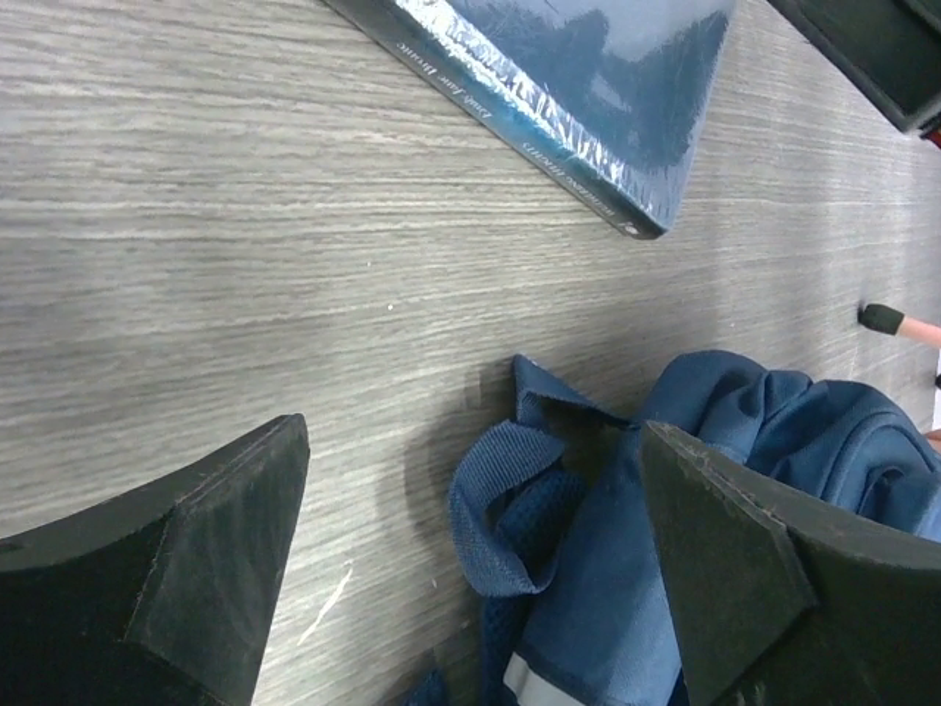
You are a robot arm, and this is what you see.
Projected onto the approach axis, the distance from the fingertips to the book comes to 12.8 cm.
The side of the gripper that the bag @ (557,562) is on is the right.
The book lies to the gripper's right.
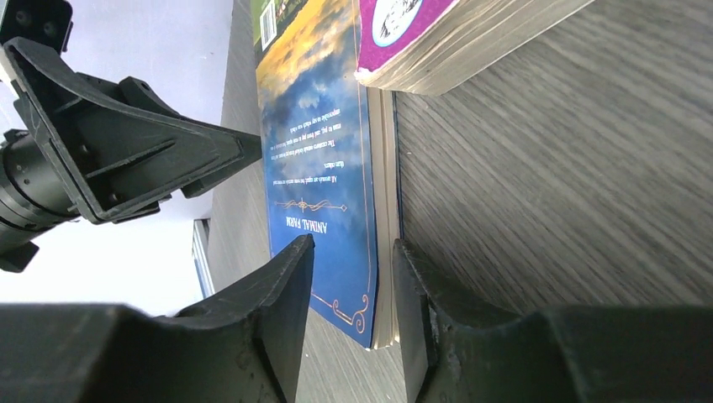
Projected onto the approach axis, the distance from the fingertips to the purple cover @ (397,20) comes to 1.9 cm.
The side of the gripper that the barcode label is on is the left.
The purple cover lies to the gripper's right.
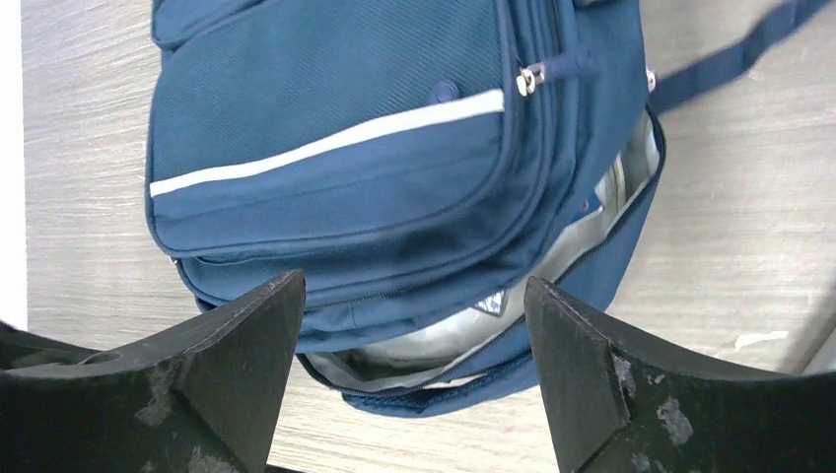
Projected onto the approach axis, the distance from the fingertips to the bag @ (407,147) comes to 9.7 cm.
